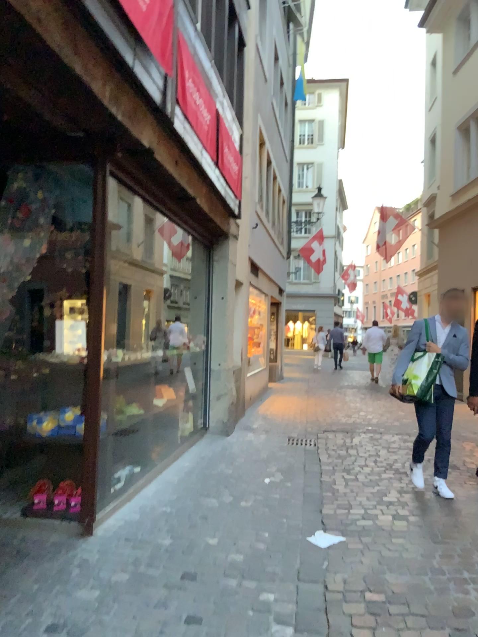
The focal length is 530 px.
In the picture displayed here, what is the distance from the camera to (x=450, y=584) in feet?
9.36

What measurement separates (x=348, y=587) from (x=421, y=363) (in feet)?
6.99

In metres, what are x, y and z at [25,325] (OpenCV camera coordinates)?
(-1.57, 0.11, 3.94)

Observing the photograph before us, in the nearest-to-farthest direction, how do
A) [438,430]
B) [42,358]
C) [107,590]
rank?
[107,590], [42,358], [438,430]

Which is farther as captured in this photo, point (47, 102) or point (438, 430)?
point (438, 430)

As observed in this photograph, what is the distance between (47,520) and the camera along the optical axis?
11.7 ft

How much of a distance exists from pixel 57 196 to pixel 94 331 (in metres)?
1.19

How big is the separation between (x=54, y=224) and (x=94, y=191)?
1011 millimetres

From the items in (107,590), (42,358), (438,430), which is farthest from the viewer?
(438,430)

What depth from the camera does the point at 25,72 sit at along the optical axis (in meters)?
2.50

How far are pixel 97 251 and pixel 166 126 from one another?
1202mm

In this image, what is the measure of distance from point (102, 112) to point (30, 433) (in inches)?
83.3

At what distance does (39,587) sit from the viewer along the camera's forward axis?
2.70m

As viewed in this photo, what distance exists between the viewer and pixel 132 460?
4613 millimetres

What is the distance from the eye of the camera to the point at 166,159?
163 inches

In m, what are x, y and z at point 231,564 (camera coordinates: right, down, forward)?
(-0.04, 1.46, 3.07)

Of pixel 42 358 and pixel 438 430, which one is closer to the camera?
pixel 42 358

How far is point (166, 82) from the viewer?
3592 millimetres

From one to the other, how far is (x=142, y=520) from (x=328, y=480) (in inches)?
74.5

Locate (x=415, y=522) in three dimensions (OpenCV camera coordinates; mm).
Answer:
(1270, 1508, 3811)

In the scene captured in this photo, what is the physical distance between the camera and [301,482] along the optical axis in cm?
478

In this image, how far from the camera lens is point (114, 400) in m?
4.46

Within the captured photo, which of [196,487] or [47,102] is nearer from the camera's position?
[47,102]
